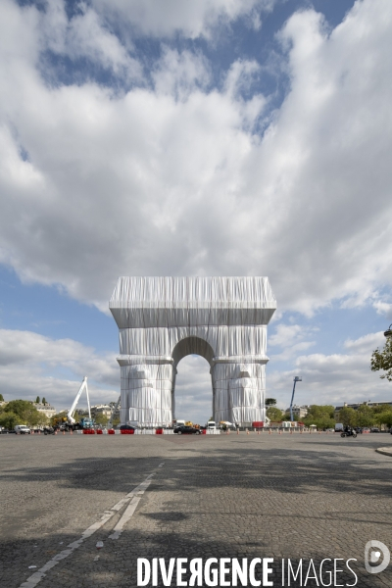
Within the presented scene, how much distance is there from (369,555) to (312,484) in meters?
4.76

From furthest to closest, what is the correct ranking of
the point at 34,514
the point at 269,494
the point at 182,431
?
1. the point at 182,431
2. the point at 269,494
3. the point at 34,514

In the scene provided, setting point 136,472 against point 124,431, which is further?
point 124,431

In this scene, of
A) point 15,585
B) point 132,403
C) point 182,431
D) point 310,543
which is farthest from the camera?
point 132,403

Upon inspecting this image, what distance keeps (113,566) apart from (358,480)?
23.7 feet

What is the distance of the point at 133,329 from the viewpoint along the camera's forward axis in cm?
5581

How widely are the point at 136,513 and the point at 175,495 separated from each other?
5.42 ft

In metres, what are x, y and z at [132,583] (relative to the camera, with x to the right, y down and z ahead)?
(-0.50, 2.27, 3.70)

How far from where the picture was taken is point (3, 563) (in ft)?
13.7

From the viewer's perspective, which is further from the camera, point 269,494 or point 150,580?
point 269,494

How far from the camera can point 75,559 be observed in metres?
4.24

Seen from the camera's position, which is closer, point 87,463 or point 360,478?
point 360,478

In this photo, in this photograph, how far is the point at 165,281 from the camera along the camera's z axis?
185 feet

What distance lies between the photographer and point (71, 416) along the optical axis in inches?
2493

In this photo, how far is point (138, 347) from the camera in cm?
5553

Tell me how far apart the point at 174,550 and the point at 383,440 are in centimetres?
3125

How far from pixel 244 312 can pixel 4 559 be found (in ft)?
169

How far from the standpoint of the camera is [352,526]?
548 cm

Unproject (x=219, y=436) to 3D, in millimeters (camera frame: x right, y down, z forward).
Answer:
(1770, 10960, 36250)

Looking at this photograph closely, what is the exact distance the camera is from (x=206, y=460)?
14.5 m

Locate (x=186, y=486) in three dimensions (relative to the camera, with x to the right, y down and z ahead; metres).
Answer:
(-0.17, 3.57, 8.75)

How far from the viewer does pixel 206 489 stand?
8.30 m

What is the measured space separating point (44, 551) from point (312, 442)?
81.3 feet
